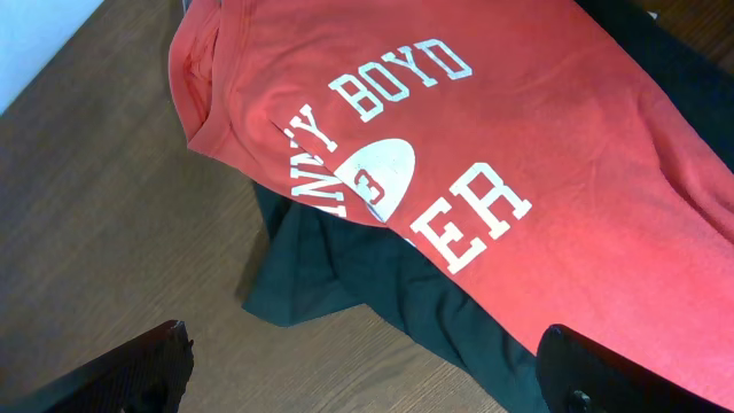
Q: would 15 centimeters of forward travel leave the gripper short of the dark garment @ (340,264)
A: yes
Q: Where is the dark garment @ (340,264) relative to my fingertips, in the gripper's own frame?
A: The gripper should go 2.1 centimeters left, 10.0 centimeters down and 18.6 centimeters forward.
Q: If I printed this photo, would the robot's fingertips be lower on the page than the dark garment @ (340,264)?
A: Yes.
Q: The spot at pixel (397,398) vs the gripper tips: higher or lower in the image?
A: In the image, the spot at pixel (397,398) appears lower than the gripper tips.
